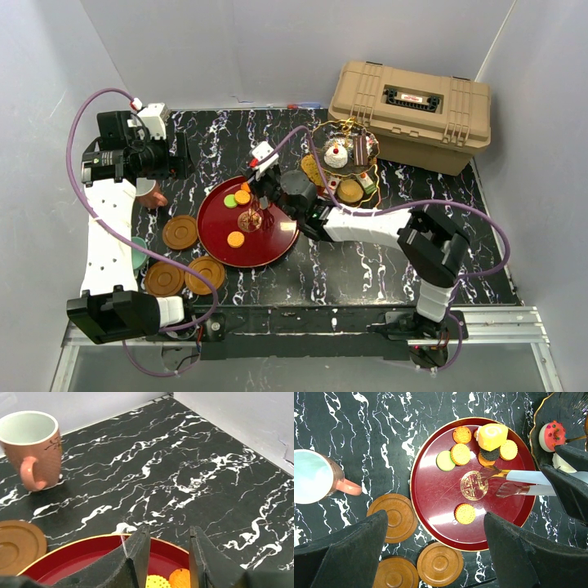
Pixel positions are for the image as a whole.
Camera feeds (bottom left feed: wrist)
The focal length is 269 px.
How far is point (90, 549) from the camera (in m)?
0.368
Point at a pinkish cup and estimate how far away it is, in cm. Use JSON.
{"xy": [34, 449], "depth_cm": 36.2}
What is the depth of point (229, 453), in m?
0.574
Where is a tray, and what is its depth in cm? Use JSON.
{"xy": [73, 556], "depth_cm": 36.2}
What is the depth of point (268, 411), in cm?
56.1
